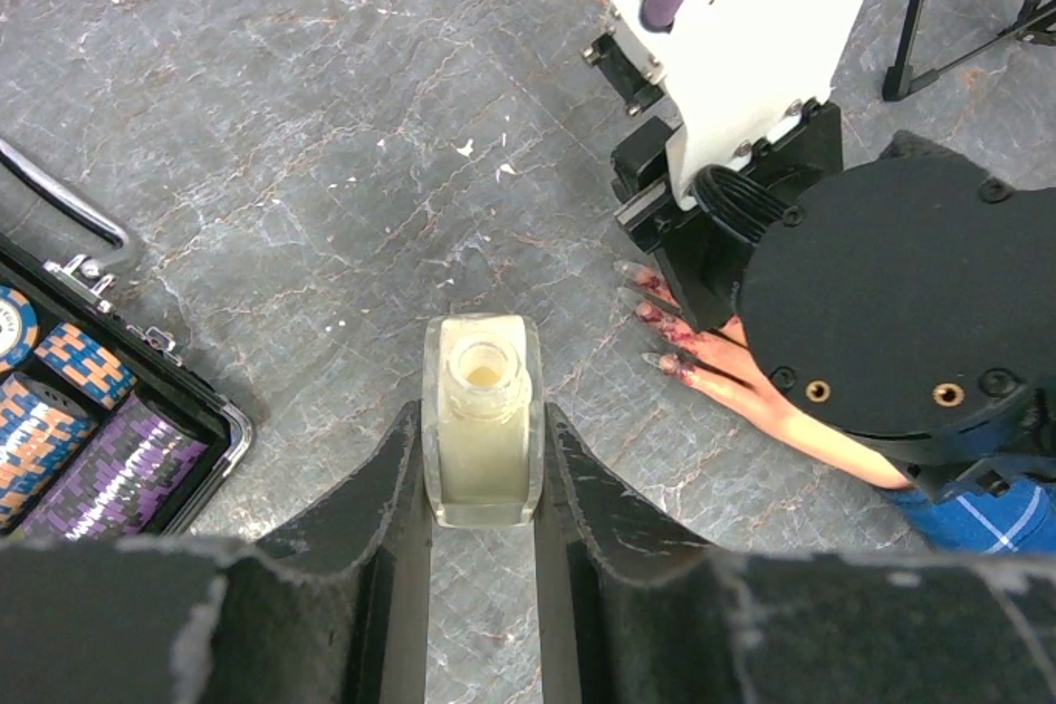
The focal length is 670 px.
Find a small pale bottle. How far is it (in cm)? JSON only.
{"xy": [483, 409], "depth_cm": 12.0}
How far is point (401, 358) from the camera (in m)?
0.347
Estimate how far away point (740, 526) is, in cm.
36.8
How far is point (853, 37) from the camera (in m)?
0.434
